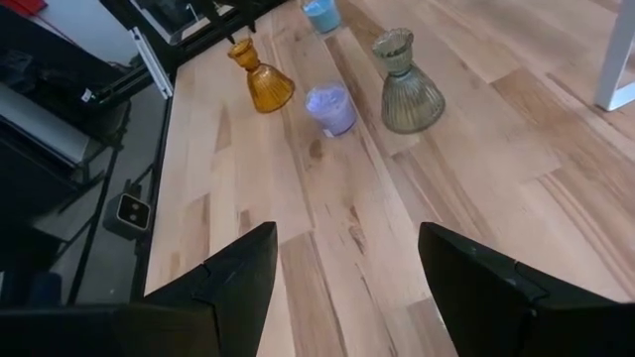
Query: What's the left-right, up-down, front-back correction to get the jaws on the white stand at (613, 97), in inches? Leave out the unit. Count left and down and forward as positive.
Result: [-8.8, -1.1, 6.7]
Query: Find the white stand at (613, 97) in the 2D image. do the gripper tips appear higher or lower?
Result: lower
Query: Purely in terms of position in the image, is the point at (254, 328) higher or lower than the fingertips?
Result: lower
